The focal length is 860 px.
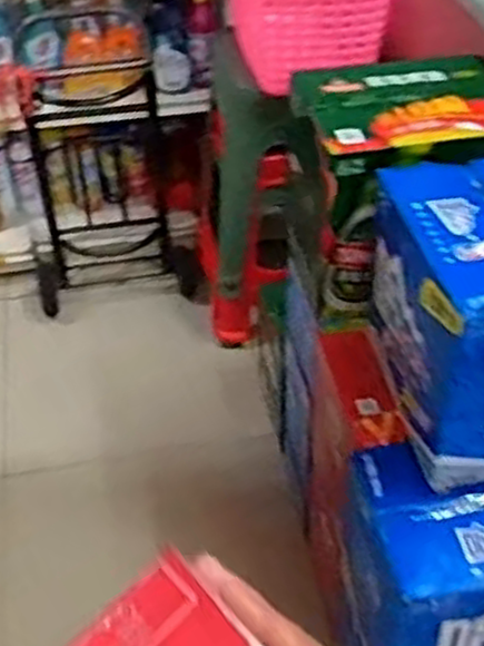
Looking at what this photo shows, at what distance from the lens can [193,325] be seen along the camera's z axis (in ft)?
7.17

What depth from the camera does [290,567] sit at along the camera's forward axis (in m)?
1.78

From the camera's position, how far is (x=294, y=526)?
1786 mm

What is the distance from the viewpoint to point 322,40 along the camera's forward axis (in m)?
1.66

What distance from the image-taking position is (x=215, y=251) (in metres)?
2.16

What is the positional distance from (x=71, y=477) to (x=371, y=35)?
110.6 centimetres

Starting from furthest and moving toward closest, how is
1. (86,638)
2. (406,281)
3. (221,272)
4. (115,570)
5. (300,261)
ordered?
(221,272), (115,570), (300,261), (406,281), (86,638)

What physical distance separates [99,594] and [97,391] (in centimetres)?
45.1

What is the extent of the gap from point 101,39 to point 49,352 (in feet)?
2.53

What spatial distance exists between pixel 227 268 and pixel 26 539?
77.1cm

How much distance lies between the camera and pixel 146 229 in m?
2.31

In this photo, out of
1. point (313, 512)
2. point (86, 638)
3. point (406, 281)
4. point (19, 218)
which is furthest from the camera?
point (19, 218)

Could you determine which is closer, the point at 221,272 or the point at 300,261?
the point at 300,261

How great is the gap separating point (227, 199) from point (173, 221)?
12.83 inches

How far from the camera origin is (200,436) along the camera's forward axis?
1.84m

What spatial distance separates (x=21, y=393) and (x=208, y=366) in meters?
0.48

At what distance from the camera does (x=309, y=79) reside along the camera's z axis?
49.79 inches

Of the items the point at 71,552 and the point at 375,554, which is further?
the point at 71,552

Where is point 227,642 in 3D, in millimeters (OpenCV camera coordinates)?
(-5, 115, 305)

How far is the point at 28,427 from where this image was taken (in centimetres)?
195.2

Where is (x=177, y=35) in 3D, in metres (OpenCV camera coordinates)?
(-0.155, -0.689, 2.091)

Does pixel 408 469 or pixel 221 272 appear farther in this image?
pixel 221 272

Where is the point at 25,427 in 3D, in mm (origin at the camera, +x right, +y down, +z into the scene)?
(-492, 237, 1949)
